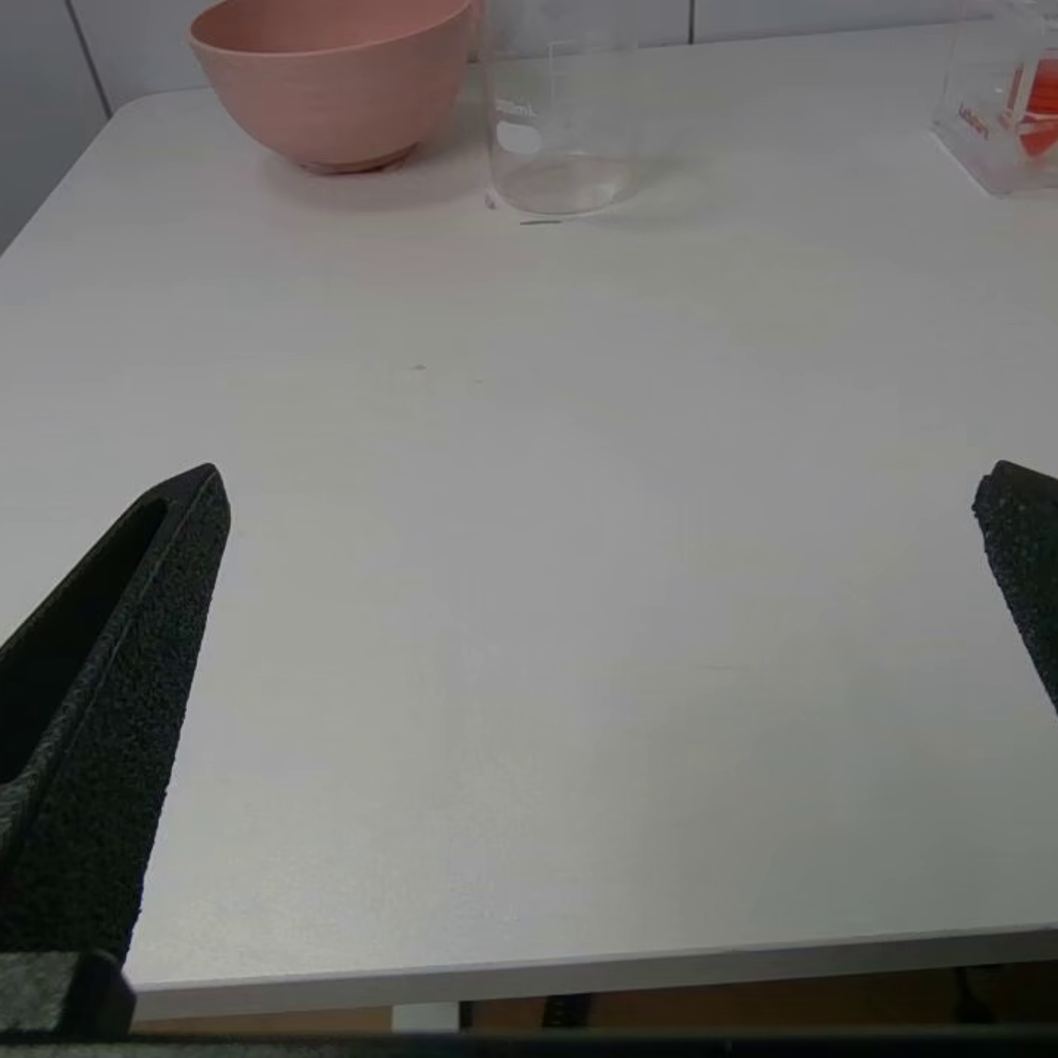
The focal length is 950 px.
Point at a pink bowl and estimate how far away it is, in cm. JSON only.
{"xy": [338, 71], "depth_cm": 45.2}
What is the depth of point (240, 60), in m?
0.452
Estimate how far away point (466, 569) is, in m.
0.296
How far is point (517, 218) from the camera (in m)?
0.453
